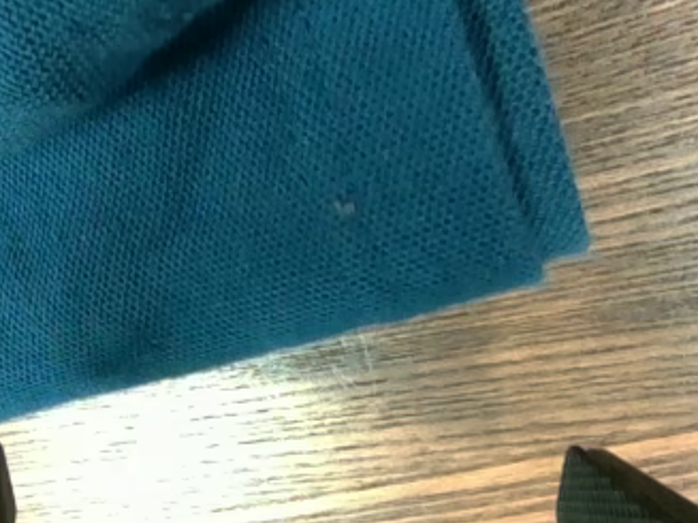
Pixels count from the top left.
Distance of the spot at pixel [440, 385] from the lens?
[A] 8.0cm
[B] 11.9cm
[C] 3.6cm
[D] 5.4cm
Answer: B
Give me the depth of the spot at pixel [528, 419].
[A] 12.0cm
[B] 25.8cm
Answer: A
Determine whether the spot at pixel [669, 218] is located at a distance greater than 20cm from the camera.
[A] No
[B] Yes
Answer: A
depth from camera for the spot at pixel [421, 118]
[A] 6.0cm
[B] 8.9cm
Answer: B
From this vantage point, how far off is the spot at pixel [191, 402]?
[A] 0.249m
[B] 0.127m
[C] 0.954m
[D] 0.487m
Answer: B
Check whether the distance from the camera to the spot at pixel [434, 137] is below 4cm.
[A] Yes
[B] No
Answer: B
